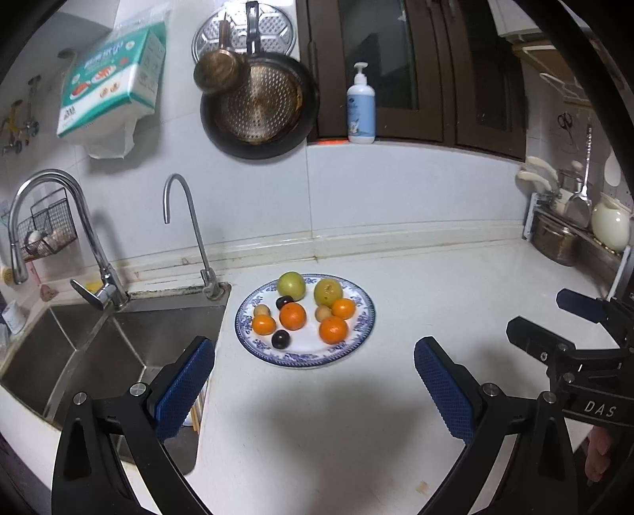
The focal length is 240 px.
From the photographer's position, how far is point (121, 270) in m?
0.502

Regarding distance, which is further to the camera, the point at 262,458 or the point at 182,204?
the point at 182,204

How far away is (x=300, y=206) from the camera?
1.648 ft

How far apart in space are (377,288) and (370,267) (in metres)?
0.081

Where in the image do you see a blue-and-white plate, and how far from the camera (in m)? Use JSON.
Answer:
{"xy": [367, 317], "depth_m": 0.355}

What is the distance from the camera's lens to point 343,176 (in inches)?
18.84

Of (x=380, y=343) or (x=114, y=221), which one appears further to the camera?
(x=114, y=221)

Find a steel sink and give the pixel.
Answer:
(99, 357)

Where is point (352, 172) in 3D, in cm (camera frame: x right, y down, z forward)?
(8.1, -20.1, 47.6)

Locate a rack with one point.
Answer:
[589, 239]

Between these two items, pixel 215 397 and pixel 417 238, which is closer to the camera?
pixel 215 397

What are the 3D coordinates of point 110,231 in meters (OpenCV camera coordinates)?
(-0.518, -0.097, 0.455)

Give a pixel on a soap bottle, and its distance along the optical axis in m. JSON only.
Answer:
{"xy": [361, 107], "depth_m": 0.410}

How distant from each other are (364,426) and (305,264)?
0.372m

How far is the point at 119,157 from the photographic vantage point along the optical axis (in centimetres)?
34.5

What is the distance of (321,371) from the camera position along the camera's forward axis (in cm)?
29.0

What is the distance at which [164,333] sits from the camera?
460mm

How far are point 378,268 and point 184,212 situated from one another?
1.437 feet

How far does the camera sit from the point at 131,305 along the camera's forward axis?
455mm

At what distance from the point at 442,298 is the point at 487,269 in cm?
18.9

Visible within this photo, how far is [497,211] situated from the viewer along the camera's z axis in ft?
1.831
